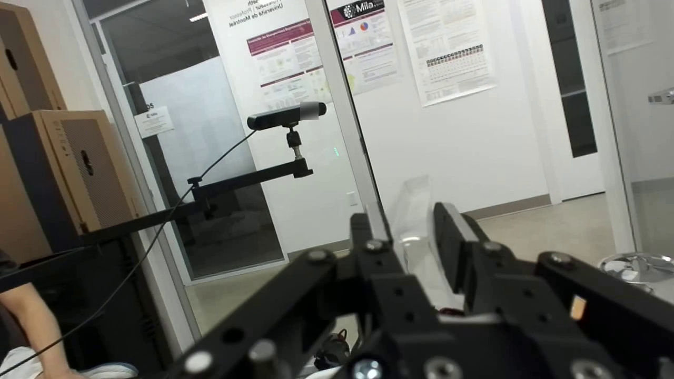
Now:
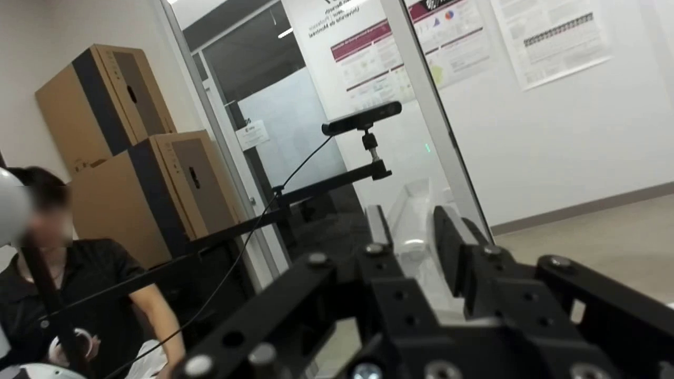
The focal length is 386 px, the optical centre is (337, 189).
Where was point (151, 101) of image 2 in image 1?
[35, 71]
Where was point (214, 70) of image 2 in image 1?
[113, 44]
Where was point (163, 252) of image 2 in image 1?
[42, 245]
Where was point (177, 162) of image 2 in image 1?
[66, 144]
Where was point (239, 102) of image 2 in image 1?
[141, 84]
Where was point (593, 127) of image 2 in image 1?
[478, 145]
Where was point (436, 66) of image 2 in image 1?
[349, 74]
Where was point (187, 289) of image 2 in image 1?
[70, 287]
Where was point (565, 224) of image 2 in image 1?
hidden
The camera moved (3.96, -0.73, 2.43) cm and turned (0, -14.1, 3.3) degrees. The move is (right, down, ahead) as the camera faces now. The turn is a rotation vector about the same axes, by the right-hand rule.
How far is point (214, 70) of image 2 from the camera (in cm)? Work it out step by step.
In image 1: (113, 44)
Lens distortion: small
Corrected for the turn = (113, 44) rotated by (0, 14.1, -3.3) degrees = (219, 68)
Parallax in x = 219 − 214 = 5 px, too small to triangulate
Depth ≈ 361.6 cm
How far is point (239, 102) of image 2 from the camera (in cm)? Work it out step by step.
In image 1: (141, 84)
Lens distortion: small
Corrected for the turn = (141, 84) rotated by (0, 14.1, -3.3) degrees = (244, 101)
Parallax in x = 244 − 239 = 5 px, too small to triangulate
Depth ≈ 363.1 cm
